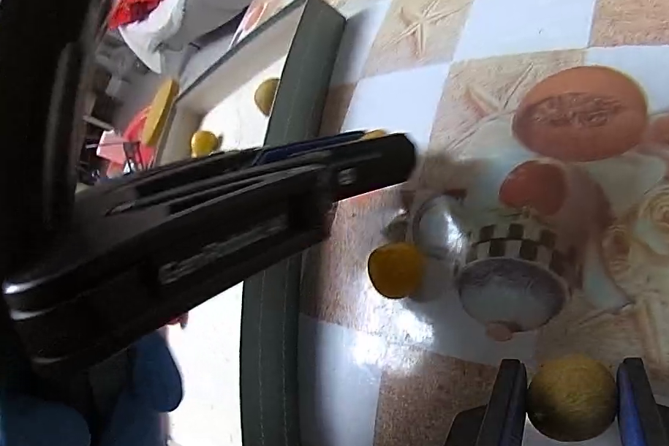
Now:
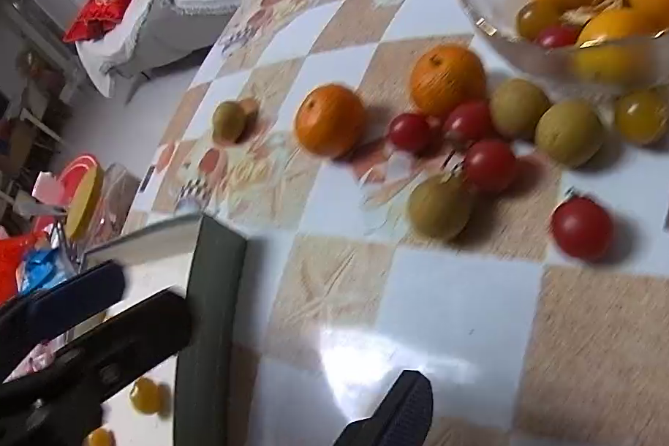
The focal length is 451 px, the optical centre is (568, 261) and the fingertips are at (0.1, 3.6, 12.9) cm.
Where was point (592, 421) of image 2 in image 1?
[656, 28]
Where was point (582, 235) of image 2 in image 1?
out of view
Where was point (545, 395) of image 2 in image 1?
[615, 19]
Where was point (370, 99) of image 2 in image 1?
out of view
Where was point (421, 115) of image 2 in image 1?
out of view
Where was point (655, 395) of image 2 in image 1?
out of view
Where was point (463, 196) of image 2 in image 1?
out of view
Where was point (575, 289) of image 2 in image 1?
out of view
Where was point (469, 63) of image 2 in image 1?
out of view
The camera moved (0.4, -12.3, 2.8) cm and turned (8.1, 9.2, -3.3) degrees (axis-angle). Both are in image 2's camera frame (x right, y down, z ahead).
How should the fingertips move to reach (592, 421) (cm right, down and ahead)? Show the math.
Match in image 1: (656, 28)
Lens distortion: too large to triangulate
Depth ≈ 14.8 cm
Right of the camera ≈ 0.8 cm
Down from the camera ≈ 5.5 cm
From the fingertips = (right, down, depth) - fingertips = (0.8, 5.5, 14.8) - (0.1, 3.6, 12.9) = (0.7, 1.9, 1.9) cm
Between the fingers? no
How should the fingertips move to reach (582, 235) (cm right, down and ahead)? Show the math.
Match in image 1: out of view, so can't triangulate
Depth ≈ 15.3 cm
Right of the camera = (x - centre x) * depth / focal length = (582 - 568) * 15.3 / 451 = 0.5 cm
Down from the camera = (y - centre y) * depth / focal length = (235 - 261) * 15.3 / 451 = -0.9 cm
From the fingertips = (right, down, depth) - fingertips = (0.5, -0.9, 15.3) - (0.1, 3.6, 12.9) = (0.4, -4.5, 2.4) cm
Between the fingers? no
